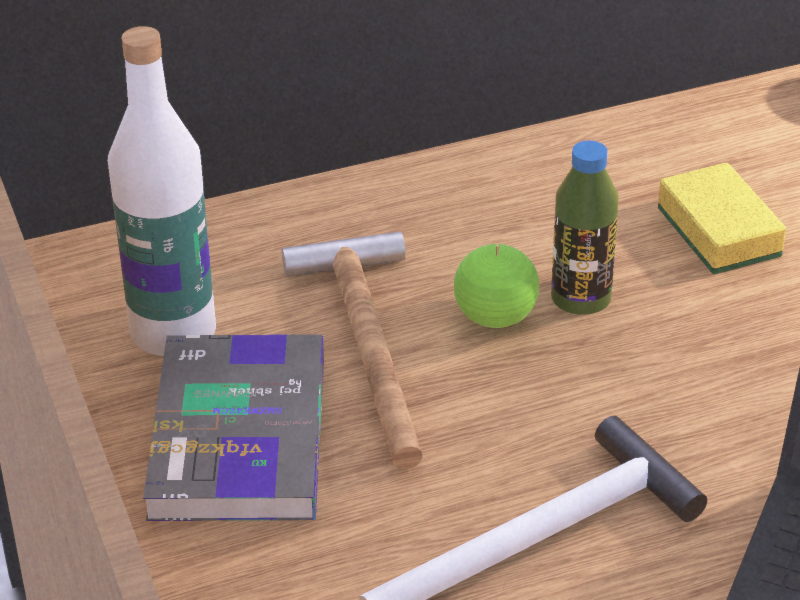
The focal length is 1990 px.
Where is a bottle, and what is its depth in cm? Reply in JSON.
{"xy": [159, 207], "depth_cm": 162.9}
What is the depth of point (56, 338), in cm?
136.1
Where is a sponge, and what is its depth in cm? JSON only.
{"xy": [721, 218], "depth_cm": 181.8}
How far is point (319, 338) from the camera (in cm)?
170.7
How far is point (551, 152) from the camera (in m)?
1.960
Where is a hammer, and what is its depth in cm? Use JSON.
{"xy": [556, 515], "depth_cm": 154.5}
